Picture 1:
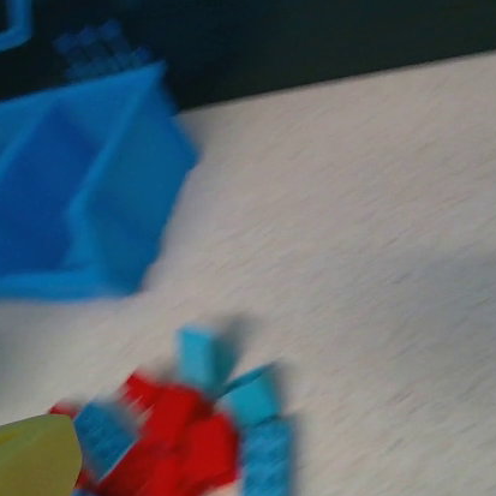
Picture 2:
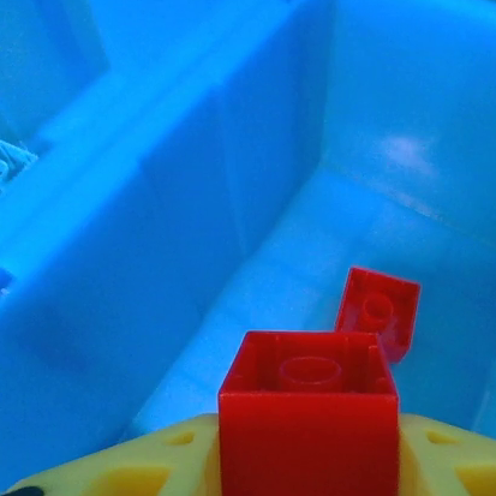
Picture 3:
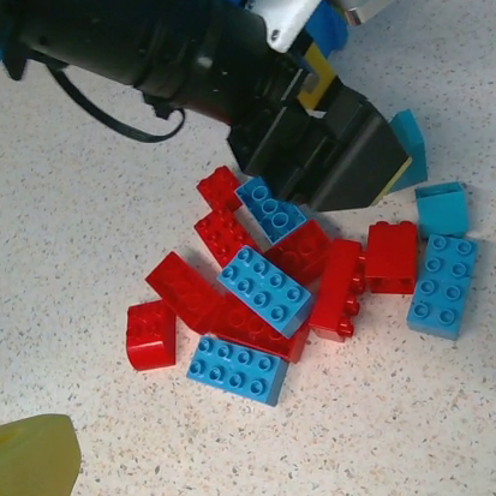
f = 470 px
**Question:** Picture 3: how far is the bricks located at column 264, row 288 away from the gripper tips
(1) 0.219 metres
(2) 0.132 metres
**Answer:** (1)

